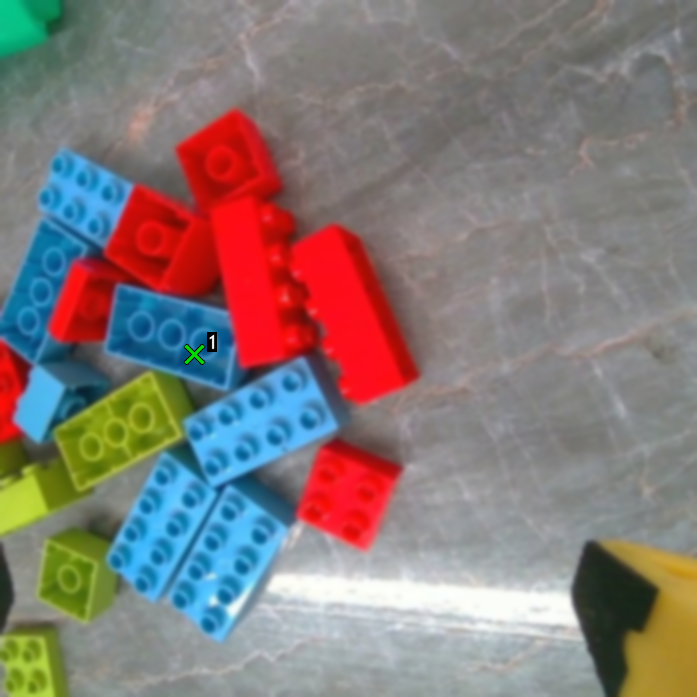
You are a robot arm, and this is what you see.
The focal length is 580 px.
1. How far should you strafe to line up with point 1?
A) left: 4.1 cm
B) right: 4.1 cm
A)
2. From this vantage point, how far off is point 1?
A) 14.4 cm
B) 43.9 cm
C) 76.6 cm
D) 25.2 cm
D)
